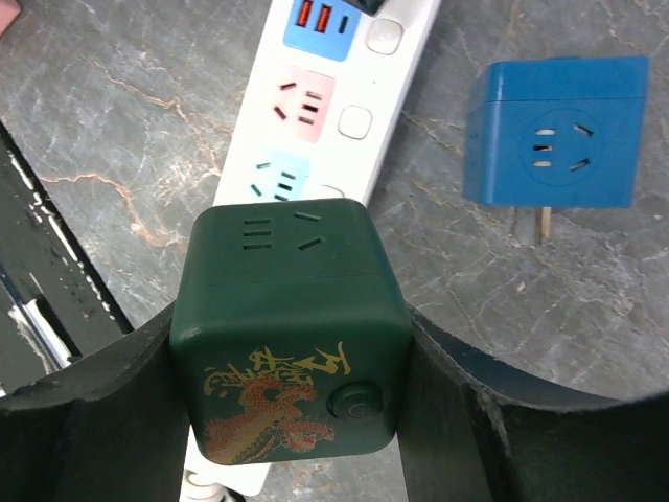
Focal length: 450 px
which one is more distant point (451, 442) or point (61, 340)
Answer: Point (61, 340)
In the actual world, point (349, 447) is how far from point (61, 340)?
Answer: Approx. 26.7cm
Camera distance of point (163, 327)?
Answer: Approx. 10.7cm
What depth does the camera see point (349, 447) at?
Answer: Approx. 12.3cm
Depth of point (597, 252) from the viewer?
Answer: Approx. 25.0cm
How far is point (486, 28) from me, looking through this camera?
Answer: Approx. 23.9cm
